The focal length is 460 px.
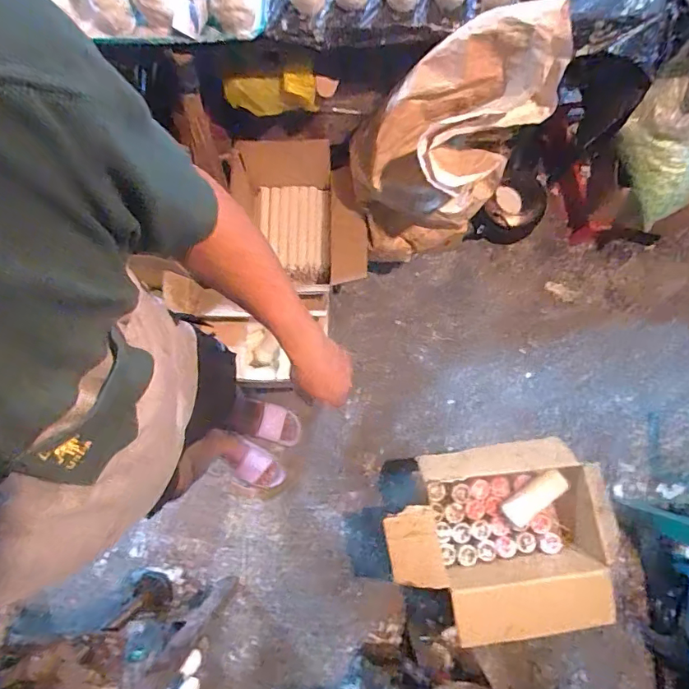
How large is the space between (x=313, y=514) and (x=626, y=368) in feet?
3.667

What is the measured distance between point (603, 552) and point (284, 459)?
88.6 centimetres

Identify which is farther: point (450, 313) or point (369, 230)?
point (450, 313)

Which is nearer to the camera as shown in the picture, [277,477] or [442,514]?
[442,514]

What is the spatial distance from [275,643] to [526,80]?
5.104 feet

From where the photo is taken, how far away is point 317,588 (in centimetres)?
139.5

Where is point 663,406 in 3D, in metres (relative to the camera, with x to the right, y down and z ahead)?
(1.013, 0.197, 1.464)

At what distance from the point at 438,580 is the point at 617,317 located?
1.053 metres

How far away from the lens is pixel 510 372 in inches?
59.22

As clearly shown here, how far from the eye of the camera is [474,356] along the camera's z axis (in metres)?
1.529

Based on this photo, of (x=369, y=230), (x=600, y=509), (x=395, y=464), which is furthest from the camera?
(x=395, y=464)

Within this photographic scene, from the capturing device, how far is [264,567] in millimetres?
1409

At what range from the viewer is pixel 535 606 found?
1.156 metres

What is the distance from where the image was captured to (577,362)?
1.521 meters

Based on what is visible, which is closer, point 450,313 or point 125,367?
point 125,367

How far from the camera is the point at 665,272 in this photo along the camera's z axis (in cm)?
150.1

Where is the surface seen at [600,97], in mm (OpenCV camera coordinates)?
(685, -661, 1233)

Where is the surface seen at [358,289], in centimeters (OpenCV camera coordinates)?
(4.5, -18.0, 151.9)

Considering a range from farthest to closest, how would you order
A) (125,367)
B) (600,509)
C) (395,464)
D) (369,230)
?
1. (395,464)
2. (369,230)
3. (600,509)
4. (125,367)

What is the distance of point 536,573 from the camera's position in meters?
1.119

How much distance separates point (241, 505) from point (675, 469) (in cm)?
134.0

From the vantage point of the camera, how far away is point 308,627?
1.374m

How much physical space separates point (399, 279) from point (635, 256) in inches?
30.41
